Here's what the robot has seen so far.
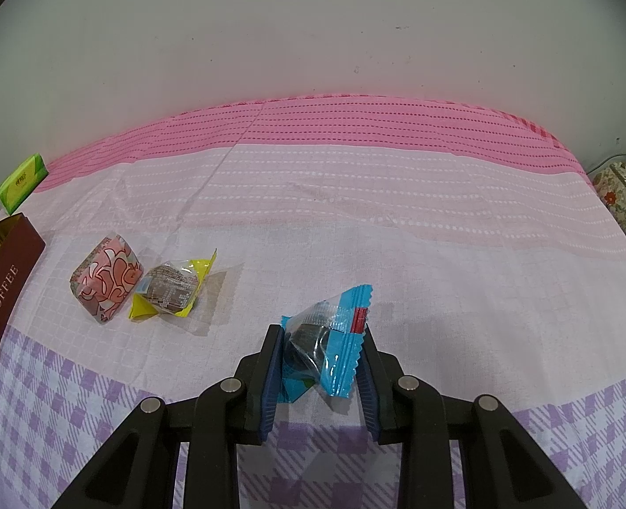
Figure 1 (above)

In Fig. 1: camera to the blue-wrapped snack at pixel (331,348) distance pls 8.2 centimeters
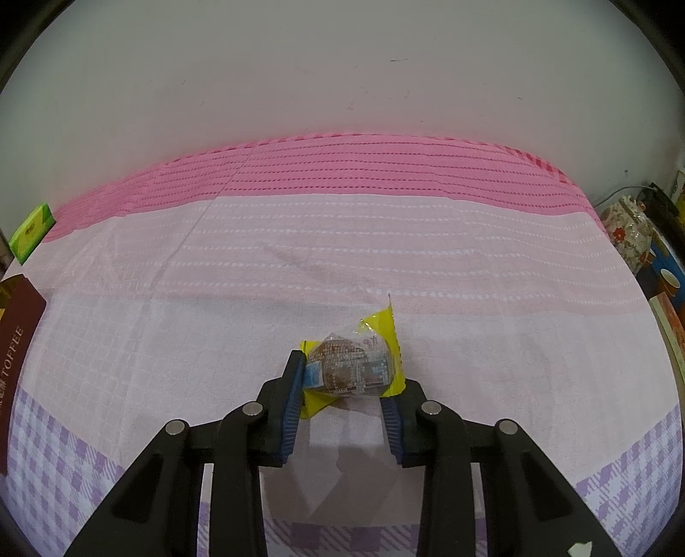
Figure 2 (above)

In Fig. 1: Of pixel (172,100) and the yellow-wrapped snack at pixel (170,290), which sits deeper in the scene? Pixel (172,100)
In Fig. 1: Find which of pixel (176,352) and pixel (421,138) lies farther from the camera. Pixel (421,138)
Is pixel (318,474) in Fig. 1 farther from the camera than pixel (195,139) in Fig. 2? No
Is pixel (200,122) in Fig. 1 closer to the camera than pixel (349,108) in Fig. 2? No
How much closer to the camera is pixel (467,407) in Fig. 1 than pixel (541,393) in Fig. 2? 3.0 centimeters
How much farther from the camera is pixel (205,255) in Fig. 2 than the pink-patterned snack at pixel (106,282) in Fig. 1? 5.1 centimeters
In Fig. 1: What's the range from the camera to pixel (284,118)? 28.1 centimeters
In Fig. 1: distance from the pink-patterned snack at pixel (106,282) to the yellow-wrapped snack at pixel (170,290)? 4.5 centimeters
